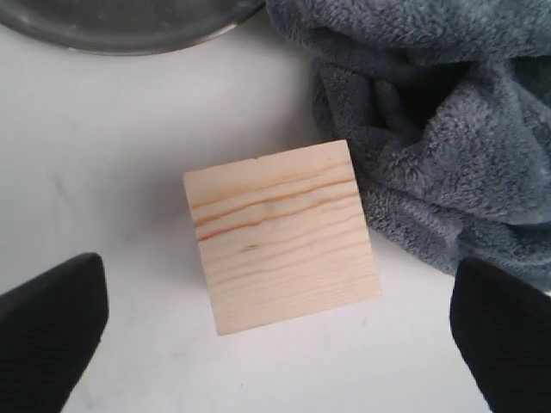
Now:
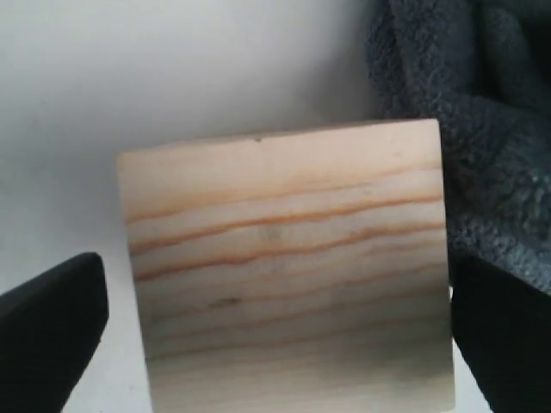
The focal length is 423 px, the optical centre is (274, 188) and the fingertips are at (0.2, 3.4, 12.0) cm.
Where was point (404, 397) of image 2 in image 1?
[353, 289]
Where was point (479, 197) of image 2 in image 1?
[375, 173]
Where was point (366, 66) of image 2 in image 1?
[313, 118]
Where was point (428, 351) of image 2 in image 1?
[362, 261]
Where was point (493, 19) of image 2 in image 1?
[380, 87]
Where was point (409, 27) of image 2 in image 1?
[334, 94]
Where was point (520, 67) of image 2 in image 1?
[393, 110]
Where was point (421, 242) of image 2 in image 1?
[348, 203]
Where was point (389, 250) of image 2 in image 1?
[332, 209]
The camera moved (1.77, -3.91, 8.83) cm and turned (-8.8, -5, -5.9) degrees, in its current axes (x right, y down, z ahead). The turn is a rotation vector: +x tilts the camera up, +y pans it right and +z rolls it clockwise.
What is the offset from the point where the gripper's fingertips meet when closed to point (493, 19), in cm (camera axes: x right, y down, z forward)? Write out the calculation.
Match in image 1: (380, 87)
Lens distortion: small
With the camera's turn undone = (380, 87) rotated by (8.8, 5, 5.9) degrees = (441, 26)
Shift in x = 441 - 493 = -52 px
Pixels from centre = 441 - 274 = 167 px
Depth = (focal length × move right - pixels from centre × move ahead) / shift = (423 × 1.77 - 167 × 8.83) / (-52) = (748.71 - 1474.61) / (-52) = -725.9 / (-52) = 14.0 cm
Right of the camera = (x - centre x) × depth / focal length = (493 - 274) × 14.0 / 423 = 7.2 cm
Down from the camera = (y - centre y) × depth / focal length = (19 - 188) × 14.0 / 423 = -5.6 cm
Offset = (right, down, depth) - fingertips = (7.2, -5.6, 14.0) - (0.2, 3.4, 12.0) = (7.0, -9.0, 2.0) cm
Would closing now pinch that exact spot? no
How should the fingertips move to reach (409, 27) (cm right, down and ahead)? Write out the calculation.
Match in image 1: (334, 94)
Lens distortion: too large to triangulate
Depth ≈ 13.8 cm
Right of the camera = (x - centre x) × depth / focal length = (409 - 274) × 13.8 / 423 = 4.4 cm
Down from the camera = (y - centre y) × depth / focal length = (27 - 188) × 13.8 / 423 = -5.3 cm
Offset = (right, down, depth) - fingertips = (4.4, -5.3, 13.8) - (0.2, 3.4, 12.0) = (4.2, -8.7, 1.8) cm
Would closing now pinch that exact spot? no
